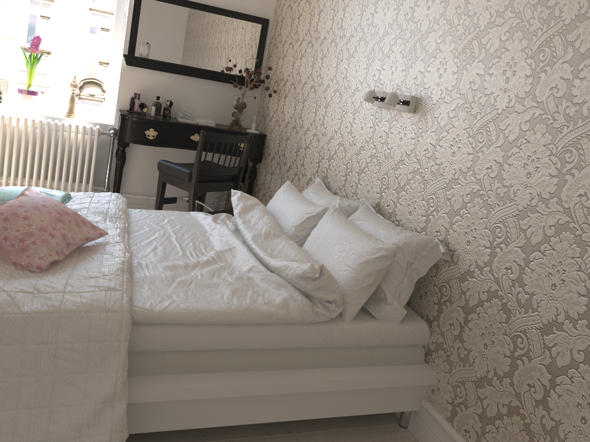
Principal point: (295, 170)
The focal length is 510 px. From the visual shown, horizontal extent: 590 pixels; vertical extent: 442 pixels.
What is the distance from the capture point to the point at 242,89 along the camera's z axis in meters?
4.13

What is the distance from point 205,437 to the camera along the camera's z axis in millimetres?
1724

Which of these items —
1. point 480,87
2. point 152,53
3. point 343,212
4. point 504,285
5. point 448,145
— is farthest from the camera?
point 152,53

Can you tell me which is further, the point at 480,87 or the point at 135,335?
the point at 480,87

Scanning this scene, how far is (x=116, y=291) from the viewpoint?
1.50 metres

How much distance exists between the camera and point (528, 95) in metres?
1.62

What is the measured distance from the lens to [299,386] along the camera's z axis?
1.66 meters

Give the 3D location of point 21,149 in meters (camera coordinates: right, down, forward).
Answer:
(-1.94, -0.15, 3.61)

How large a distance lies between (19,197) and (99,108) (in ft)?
8.04

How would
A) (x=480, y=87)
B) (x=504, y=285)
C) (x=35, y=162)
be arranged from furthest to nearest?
(x=35, y=162) → (x=480, y=87) → (x=504, y=285)

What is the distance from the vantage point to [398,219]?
7.26 ft

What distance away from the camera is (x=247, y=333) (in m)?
1.66

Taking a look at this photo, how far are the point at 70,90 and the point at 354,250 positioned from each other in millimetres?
3053

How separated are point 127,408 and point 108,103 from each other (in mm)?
3066

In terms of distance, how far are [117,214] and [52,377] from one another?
92 centimetres

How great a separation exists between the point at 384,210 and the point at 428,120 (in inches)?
18.7

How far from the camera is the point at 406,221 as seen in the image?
7.07ft

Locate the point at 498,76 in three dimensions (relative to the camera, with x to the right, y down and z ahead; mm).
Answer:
(700, -321, 1751)

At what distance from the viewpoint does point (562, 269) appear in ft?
4.71

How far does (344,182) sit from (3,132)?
8.11ft

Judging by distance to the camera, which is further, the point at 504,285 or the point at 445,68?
the point at 445,68

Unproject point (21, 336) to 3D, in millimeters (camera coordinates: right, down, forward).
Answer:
(-728, 443, 1352)

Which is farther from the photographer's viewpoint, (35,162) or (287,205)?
(35,162)
